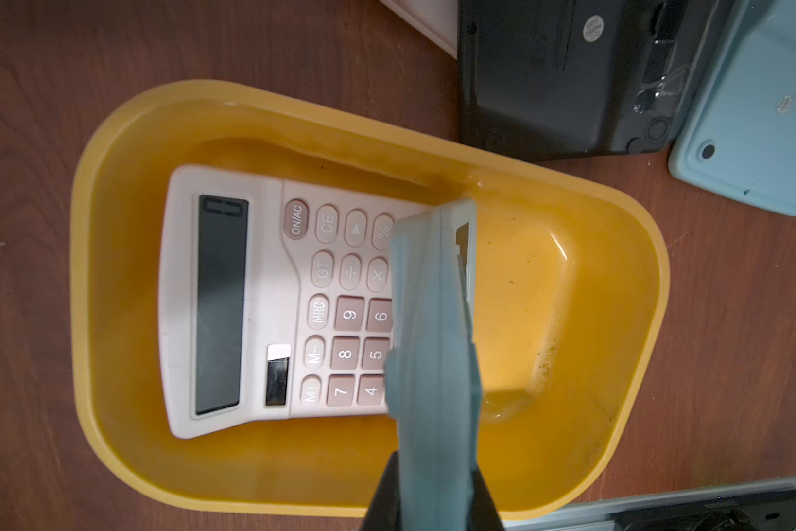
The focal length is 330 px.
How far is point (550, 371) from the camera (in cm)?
23.2
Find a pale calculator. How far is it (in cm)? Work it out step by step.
Location: (275, 306)
Opposite edges: (264, 419), (302, 183)
Apparent size = sqrt((302 - 264)**2 + (419 - 183)**2) = 239 px
Physical size ~ 11.7 cm
Distance = focal length * physical size / apparent size = 330 * 11.7 / 239 = 16.2 cm
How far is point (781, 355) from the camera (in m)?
0.291
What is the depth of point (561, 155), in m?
0.181
